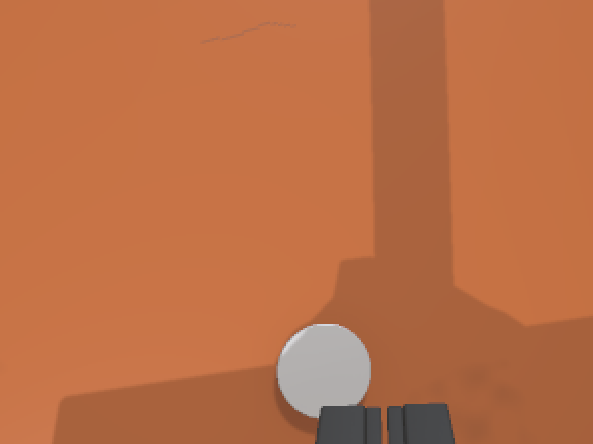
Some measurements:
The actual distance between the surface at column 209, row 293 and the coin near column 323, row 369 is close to 2.9 cm.
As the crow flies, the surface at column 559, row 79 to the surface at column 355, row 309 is 7.5 cm.
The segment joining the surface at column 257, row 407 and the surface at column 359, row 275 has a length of 3.5 cm.
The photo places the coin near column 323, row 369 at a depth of 14.5 cm.
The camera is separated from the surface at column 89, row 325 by 14.5 cm.
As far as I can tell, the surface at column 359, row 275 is 15.1 cm from the camera.
